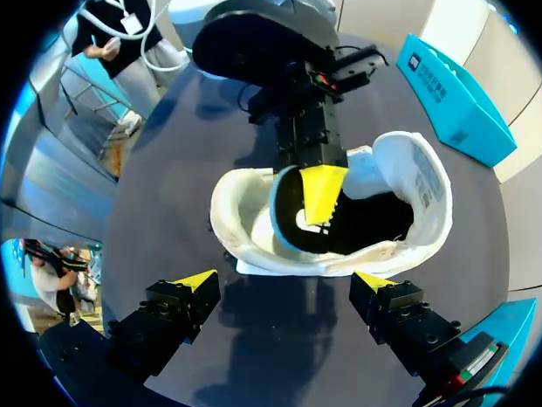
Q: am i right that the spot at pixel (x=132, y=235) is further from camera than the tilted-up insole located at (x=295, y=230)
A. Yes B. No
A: A
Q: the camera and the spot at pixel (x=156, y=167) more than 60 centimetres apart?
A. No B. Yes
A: A
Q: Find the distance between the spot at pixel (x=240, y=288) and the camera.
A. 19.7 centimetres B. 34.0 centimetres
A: A
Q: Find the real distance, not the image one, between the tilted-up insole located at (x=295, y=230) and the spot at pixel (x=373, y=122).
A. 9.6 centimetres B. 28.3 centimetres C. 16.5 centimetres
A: B
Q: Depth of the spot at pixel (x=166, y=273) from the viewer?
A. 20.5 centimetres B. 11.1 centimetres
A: A
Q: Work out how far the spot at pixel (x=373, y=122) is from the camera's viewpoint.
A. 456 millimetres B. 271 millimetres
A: B
